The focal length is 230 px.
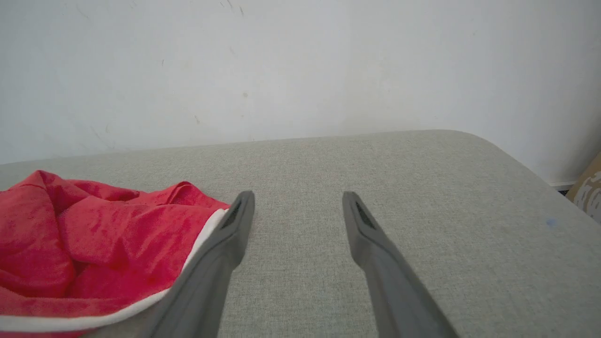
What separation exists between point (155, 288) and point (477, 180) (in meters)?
0.371

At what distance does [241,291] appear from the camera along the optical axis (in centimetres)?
19.0

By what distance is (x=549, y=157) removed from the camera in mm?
601

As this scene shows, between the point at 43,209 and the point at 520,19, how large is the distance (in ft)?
2.507

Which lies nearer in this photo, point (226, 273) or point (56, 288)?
point (226, 273)

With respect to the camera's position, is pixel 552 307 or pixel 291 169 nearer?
pixel 552 307

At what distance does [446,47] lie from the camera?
0.450 metres

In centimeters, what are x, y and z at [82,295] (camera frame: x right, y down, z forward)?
(-18.1, 9.1, 18.2)

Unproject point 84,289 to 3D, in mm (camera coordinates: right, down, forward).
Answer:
(-182, 87, 185)

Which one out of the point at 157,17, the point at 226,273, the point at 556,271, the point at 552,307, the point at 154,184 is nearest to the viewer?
the point at 226,273

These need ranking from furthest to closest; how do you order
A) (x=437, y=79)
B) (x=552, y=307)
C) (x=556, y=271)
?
(x=437, y=79) > (x=556, y=271) > (x=552, y=307)

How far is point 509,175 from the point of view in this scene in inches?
11.49

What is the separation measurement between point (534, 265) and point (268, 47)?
1.661 ft

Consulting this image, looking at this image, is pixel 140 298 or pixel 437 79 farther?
pixel 437 79

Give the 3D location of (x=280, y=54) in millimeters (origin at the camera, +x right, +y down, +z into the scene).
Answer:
(-43, -265, 460)

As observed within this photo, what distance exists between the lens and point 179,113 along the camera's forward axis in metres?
0.535

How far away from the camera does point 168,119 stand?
1.784 feet

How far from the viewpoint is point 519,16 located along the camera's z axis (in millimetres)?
413

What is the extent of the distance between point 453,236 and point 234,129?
0.496m

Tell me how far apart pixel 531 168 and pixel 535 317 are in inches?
26.91

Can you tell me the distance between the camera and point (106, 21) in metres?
0.420

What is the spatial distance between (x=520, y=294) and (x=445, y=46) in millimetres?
473

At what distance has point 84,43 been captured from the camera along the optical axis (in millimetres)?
442
